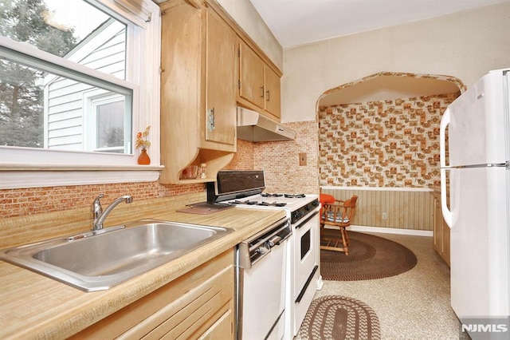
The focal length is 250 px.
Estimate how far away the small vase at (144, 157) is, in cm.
153.6
